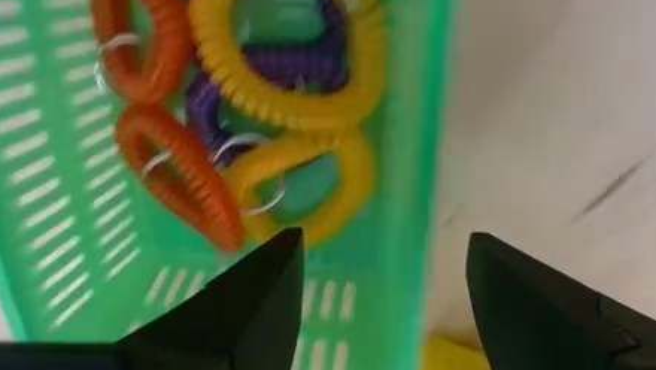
Tell me: the surface at (218, 57) or the surface at (632, 97), which is nearer the camera?
A: the surface at (218, 57)
B: the surface at (632, 97)
A
Under 0.094 meters from the camera, the green tray seen at (35, 146)?
A: Yes
B: No
B
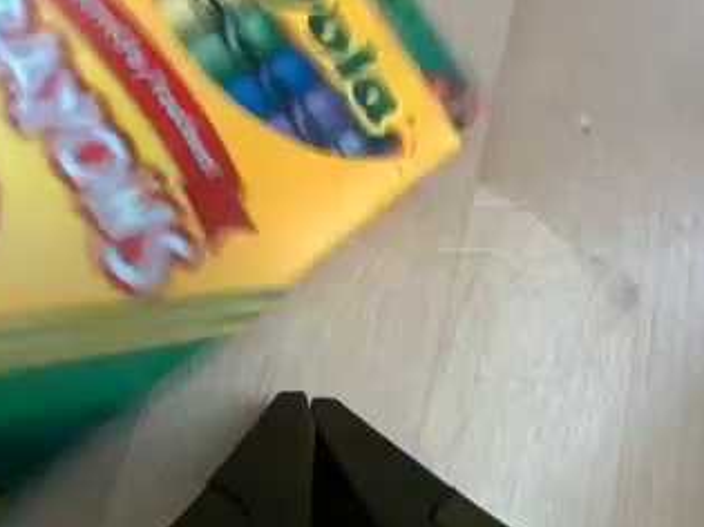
Tell me: the surface at (296, 155) or the yellow-and-green crayon box seen at (45, 137), which is nearer the camera?
A: the surface at (296, 155)
B: the yellow-and-green crayon box seen at (45, 137)
B
Under 0.24 meters from the camera, the surface at (320, 16)?
A: No
B: Yes
B
